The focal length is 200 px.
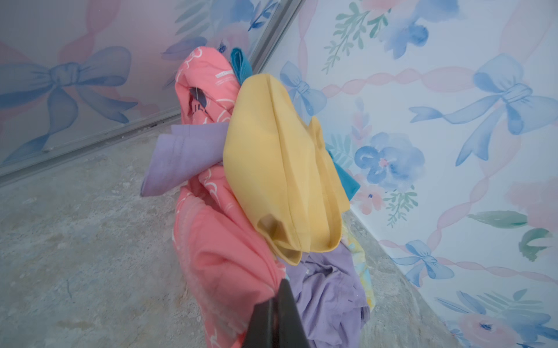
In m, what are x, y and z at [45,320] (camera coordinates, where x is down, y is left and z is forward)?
(0.127, 0.220, 0.186)

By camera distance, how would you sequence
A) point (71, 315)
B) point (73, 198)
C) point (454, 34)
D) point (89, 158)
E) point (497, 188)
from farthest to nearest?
point (497, 188), point (454, 34), point (89, 158), point (73, 198), point (71, 315)

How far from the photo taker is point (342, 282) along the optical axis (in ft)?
1.165

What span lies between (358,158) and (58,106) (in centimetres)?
56.1

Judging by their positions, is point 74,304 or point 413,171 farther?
point 413,171

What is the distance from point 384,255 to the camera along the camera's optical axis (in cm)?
56.0

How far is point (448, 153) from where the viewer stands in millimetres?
418

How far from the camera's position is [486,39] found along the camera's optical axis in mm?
322

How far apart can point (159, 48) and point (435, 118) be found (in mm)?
515

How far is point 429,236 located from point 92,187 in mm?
714

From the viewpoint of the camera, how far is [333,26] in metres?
0.410

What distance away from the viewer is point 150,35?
25.7 cm

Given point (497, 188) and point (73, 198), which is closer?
point (73, 198)

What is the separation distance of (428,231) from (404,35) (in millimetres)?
443

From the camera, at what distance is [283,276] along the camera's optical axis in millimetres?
98

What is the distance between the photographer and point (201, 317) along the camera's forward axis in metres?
0.256

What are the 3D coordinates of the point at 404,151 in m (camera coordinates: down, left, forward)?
(-0.060, -0.305, 0.456)
